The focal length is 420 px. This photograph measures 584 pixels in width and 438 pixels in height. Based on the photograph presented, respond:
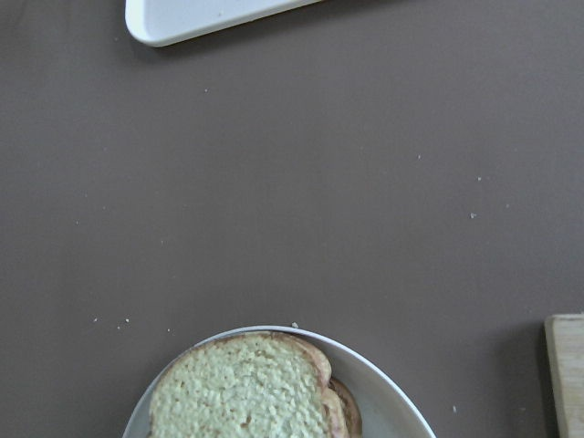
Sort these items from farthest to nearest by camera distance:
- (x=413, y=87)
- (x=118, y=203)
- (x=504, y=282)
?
1. (x=118, y=203)
2. (x=413, y=87)
3. (x=504, y=282)

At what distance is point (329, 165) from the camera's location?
283 mm

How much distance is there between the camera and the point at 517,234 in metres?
0.24

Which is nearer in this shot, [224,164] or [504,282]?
[504,282]

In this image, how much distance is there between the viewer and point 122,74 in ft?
1.17

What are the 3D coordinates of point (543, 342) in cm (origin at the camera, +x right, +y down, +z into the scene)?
(13.5, 6.7, 22.6)

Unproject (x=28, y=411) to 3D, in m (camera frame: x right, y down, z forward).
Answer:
(-0.204, 0.150, 0.324)

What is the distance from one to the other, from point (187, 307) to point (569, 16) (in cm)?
30.7

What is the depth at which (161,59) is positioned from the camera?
1.132 ft

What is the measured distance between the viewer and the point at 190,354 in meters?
0.23

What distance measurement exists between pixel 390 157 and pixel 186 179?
14.9 centimetres

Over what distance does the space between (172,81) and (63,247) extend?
16.1 centimetres

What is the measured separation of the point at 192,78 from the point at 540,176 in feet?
0.83

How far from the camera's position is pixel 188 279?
30.0 centimetres

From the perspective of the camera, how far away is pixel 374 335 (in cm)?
25.4

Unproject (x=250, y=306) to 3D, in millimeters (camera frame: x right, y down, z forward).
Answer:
(-29, 59, 282)

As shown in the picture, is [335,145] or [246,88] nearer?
[335,145]

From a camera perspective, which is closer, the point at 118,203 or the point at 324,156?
the point at 324,156

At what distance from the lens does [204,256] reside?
0.984 ft

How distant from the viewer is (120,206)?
1.086ft

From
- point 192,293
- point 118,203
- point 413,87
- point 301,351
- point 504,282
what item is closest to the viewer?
point 301,351

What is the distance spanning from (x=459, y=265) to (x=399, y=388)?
8.0cm

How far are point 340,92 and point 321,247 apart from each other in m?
0.11
